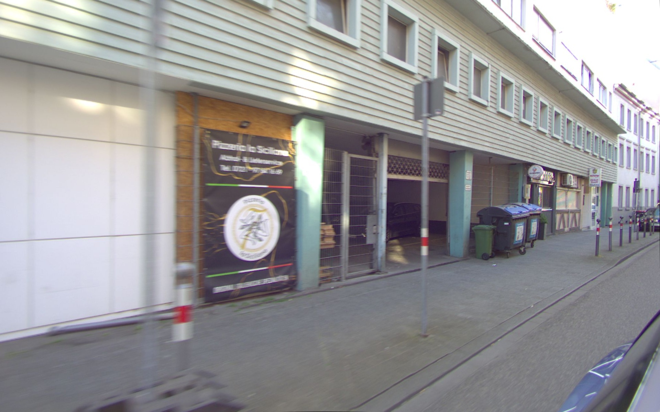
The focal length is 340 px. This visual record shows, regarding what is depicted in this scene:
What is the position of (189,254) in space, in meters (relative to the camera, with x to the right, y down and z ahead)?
(-1.94, 0.73, 4.88)

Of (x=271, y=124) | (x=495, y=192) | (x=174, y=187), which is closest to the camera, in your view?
(x=174, y=187)

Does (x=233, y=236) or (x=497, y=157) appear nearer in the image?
(x=233, y=236)

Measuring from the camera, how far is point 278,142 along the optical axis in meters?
5.67

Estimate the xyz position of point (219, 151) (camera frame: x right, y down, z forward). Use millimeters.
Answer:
(-1554, -711, 4975)

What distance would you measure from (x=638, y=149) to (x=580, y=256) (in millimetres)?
27251

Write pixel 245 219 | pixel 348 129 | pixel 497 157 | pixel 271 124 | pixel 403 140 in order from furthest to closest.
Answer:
pixel 497 157 → pixel 403 140 → pixel 348 129 → pixel 271 124 → pixel 245 219

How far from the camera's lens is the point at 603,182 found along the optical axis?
22823 millimetres

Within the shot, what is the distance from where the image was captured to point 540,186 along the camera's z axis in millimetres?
14155

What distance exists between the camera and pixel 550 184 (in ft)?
50.7

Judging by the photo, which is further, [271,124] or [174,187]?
[271,124]

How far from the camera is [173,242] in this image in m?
4.89

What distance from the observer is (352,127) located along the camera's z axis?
724cm

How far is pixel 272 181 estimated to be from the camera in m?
5.57

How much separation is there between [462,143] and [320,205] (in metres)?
4.72

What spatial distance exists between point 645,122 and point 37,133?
136 feet

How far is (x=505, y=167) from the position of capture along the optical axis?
1358cm

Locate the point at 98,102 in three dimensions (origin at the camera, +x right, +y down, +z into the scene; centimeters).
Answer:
(-283, -119, 425)

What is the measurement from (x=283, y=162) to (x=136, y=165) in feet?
7.14

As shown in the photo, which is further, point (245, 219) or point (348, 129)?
point (348, 129)

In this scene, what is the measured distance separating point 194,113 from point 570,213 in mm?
19150

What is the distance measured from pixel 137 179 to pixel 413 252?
8.11 meters

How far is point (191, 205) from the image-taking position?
4.92 m
